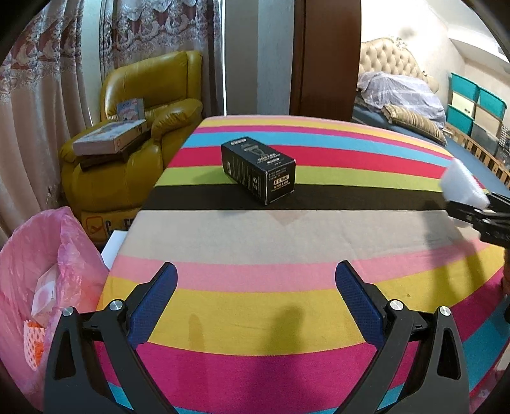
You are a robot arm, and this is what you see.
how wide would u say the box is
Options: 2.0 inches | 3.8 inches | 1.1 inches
2.0 inches
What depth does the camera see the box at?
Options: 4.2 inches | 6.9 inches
6.9 inches
